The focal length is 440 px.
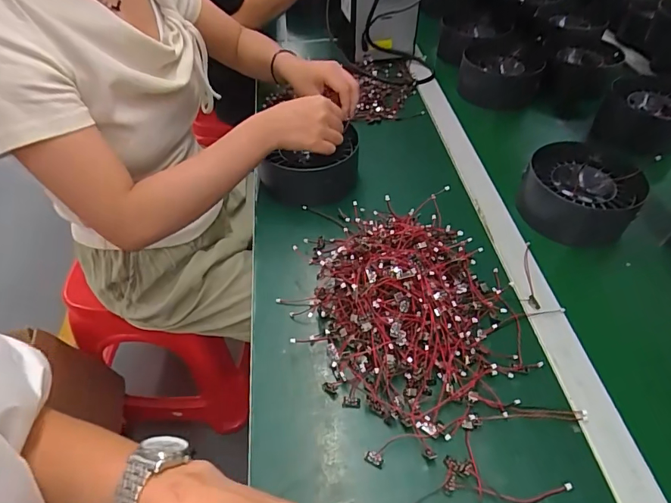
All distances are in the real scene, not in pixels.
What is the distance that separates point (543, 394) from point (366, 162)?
454 millimetres

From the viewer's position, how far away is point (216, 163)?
523 mm

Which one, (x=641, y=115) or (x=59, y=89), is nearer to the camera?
(x=59, y=89)

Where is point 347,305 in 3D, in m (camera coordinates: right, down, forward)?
(0.013, 0.056, 0.460)

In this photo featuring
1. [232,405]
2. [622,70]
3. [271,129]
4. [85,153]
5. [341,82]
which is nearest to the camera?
[85,153]

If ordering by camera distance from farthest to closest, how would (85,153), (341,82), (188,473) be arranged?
(341,82) → (85,153) → (188,473)

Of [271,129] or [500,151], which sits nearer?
[271,129]

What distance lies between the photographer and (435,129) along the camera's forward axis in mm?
776

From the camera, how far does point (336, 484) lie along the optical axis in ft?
1.211

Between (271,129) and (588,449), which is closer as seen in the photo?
(588,449)

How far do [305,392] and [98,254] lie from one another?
45.5 cm

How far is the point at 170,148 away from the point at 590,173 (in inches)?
23.15

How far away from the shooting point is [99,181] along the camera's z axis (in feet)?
1.629

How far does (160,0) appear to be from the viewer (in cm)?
62.7

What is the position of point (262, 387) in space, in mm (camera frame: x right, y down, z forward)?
(-70, 131, 426)

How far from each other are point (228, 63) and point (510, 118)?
54.0 cm

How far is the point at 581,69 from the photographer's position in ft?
2.831

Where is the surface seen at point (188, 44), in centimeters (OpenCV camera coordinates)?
(-20.9, -29.4, 62.9)

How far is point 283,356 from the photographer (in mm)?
449

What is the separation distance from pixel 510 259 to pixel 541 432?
25.0 centimetres

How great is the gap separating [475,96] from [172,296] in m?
0.675

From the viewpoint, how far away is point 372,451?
382 millimetres

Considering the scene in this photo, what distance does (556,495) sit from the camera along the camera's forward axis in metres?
0.363
